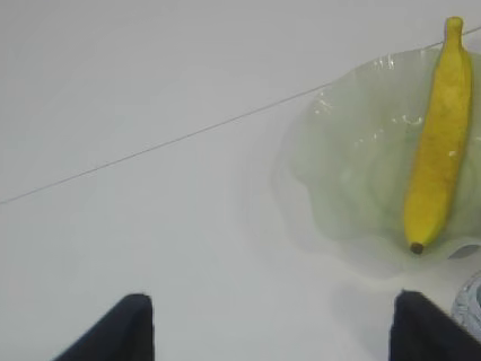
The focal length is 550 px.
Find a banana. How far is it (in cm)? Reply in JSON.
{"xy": [438, 139], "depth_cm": 47.9}
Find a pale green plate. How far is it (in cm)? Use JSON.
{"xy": [339, 148], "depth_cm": 51.8}
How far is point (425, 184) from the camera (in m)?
0.457
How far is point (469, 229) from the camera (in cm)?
45.4
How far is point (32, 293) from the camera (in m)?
0.546
